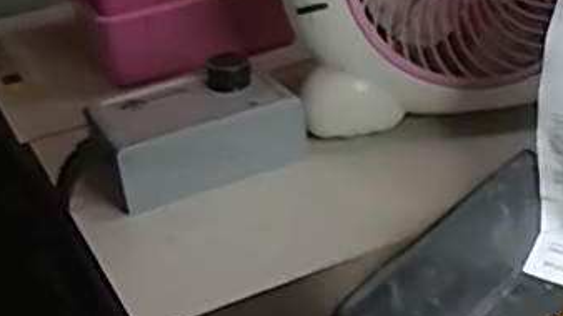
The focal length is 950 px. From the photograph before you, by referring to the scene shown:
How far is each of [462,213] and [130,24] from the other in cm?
34.8

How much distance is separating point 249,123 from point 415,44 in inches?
5.01

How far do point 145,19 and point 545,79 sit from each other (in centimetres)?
34.5

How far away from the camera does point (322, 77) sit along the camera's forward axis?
0.657 m

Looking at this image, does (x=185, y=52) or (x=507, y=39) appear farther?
(x=185, y=52)

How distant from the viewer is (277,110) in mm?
633

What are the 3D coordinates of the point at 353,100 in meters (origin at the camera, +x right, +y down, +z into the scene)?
(0.050, -0.040, 0.663)

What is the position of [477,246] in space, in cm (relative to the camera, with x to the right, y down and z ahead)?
(9.9, 4.5, 48.2)

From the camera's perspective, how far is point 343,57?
0.647 meters

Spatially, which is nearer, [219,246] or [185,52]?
[219,246]

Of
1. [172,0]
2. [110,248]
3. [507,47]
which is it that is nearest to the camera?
[110,248]

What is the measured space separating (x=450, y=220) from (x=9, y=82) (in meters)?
0.465

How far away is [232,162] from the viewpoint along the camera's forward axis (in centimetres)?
63.3

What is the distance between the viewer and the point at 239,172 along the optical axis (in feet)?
2.091

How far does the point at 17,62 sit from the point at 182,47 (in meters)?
0.203

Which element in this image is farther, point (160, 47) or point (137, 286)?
point (160, 47)

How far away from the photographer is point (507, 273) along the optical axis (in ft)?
1.688

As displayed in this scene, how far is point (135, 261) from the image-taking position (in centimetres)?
61.9

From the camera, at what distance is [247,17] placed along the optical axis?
0.790 meters

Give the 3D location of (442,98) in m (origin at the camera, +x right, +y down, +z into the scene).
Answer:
(0.114, -0.042, 0.679)

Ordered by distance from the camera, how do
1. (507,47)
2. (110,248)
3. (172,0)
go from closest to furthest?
(110,248), (507,47), (172,0)

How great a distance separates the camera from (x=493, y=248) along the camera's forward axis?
49.6cm
